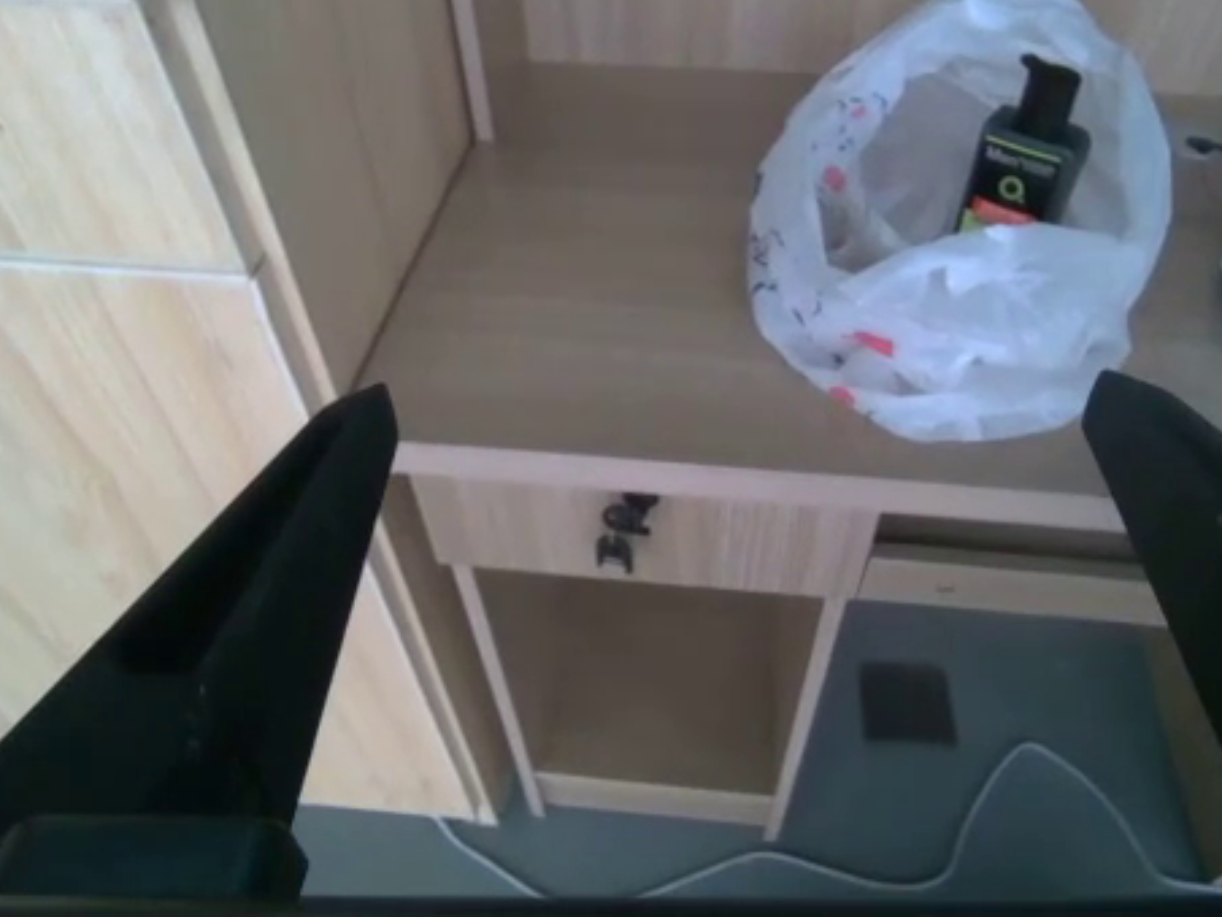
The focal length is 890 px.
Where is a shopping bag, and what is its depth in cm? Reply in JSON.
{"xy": [952, 242], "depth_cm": 40.6}
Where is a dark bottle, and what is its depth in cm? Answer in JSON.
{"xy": [1020, 155], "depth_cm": 54.8}
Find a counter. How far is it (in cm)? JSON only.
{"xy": [601, 347], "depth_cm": 55.4}
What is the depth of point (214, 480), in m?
0.546
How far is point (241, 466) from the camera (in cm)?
53.3
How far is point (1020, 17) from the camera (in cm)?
58.2
